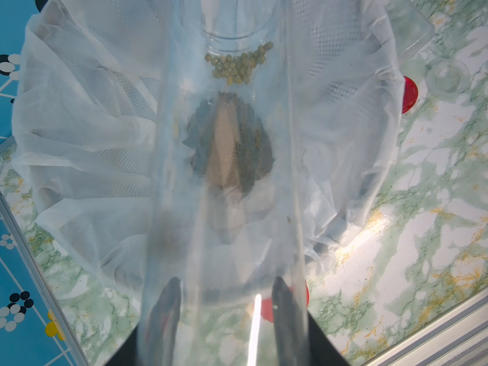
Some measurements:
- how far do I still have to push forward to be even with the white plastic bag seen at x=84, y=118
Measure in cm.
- About 10.5 centimeters, forward only.
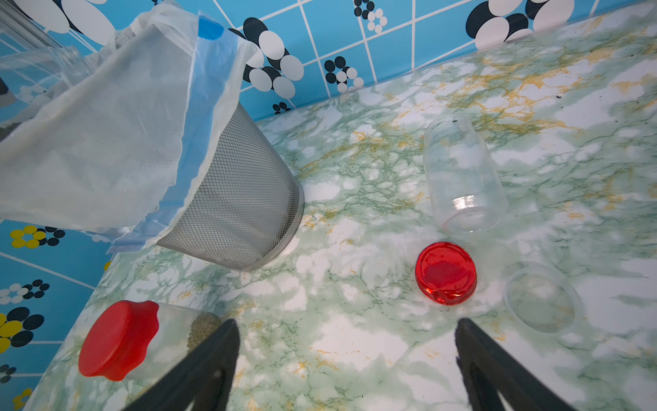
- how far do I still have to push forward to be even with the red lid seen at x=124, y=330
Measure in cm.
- About 8.7 centimeters, forward only.
